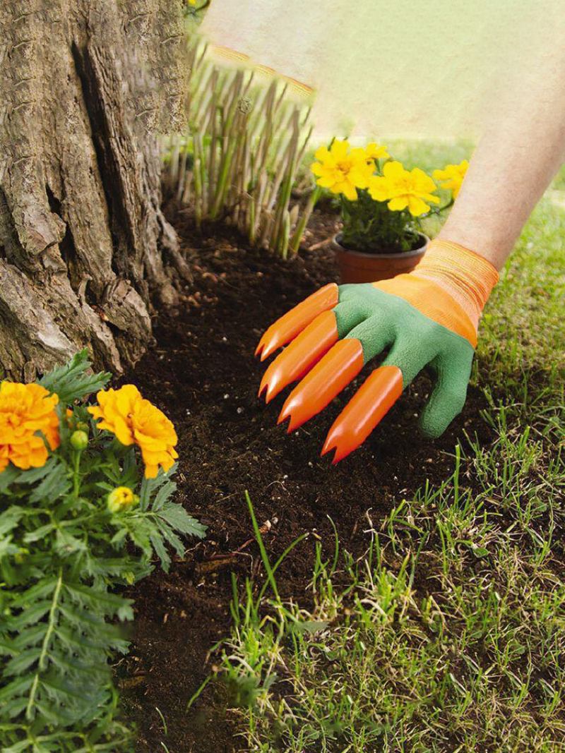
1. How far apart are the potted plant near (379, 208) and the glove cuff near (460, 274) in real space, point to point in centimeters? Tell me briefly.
About 18.3 centimetres.
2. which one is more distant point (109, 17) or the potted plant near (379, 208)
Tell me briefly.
The potted plant near (379, 208) sits farther back.
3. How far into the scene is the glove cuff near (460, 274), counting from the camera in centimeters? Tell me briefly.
Somewhere near 102.7 centimetres.
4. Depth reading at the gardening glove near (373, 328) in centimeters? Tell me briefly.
Somewhere near 96.8 centimetres.
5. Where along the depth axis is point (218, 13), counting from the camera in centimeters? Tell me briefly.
The camera is 96.5 centimetres from point (218, 13).
